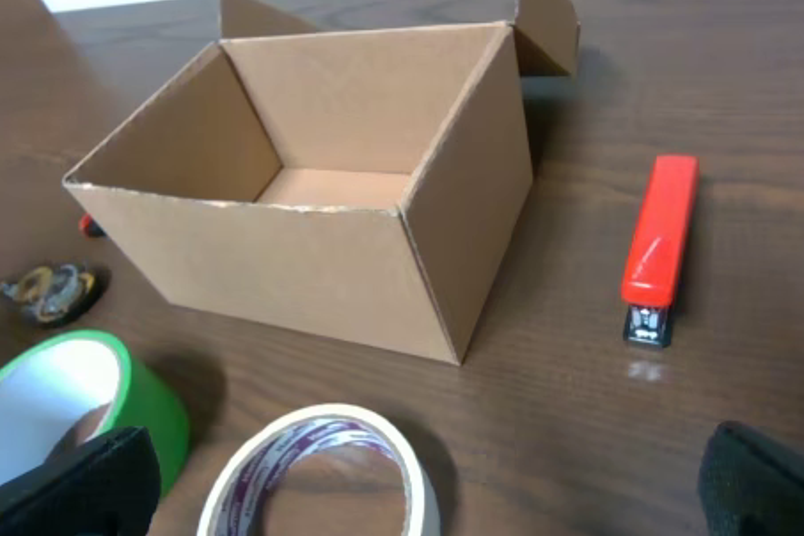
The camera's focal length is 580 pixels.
1. To bring the green roll within the gripper's grasp, should the gripper travel toward the camera image's right side?
no
2. If the green roll were slid straight up to the top edge of the photo, would it still be in the left half?
yes
